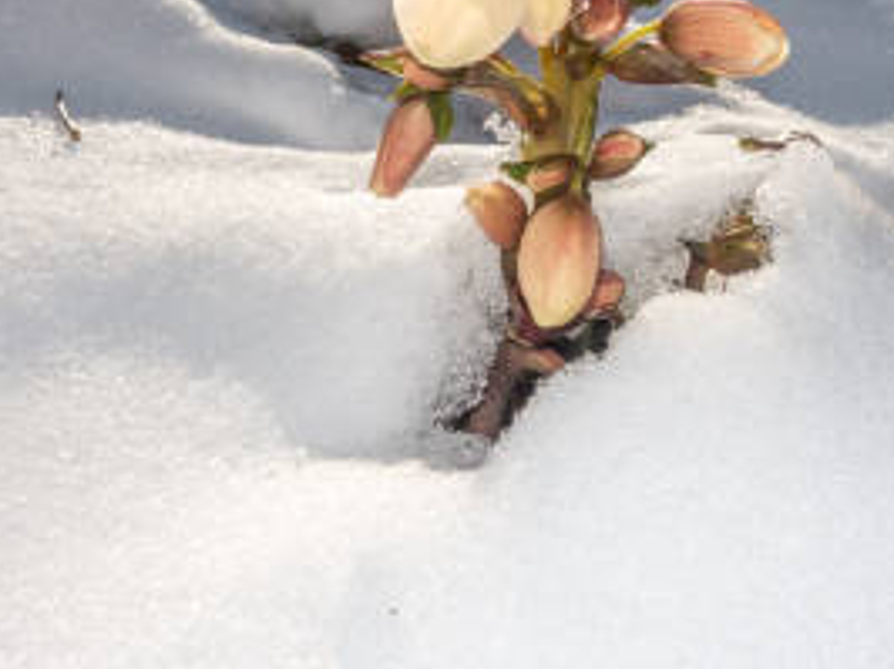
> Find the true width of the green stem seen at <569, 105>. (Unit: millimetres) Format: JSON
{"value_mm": 14}
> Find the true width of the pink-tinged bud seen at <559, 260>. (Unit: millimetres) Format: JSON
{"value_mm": 22}
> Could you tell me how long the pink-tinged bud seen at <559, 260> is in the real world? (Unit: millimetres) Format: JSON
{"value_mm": 37}
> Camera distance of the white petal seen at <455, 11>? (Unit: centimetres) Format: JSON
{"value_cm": 46.4}
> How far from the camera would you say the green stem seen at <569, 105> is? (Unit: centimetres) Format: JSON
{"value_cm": 50.0}
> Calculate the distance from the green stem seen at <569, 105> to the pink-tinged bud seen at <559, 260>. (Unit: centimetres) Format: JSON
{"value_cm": 4.8}
